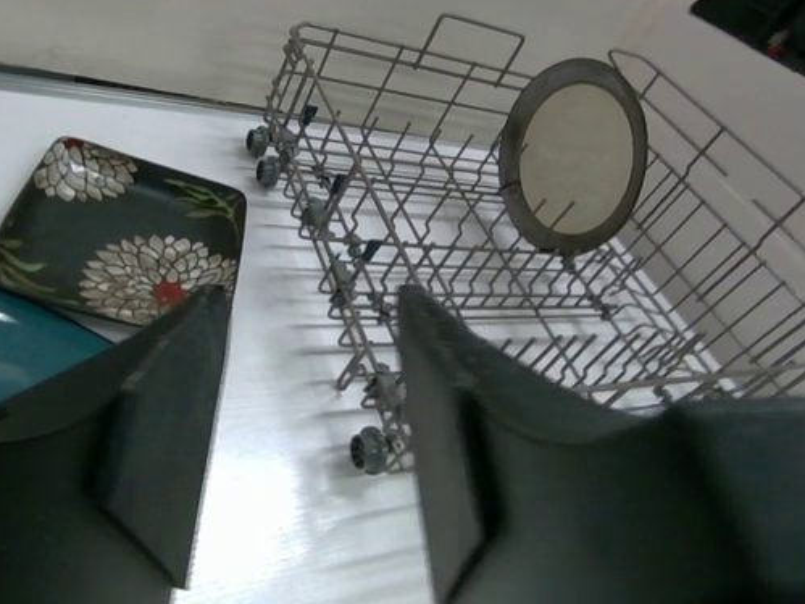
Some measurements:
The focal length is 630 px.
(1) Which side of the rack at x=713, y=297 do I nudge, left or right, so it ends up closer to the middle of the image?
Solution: right
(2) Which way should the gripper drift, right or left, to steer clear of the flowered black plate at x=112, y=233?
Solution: right
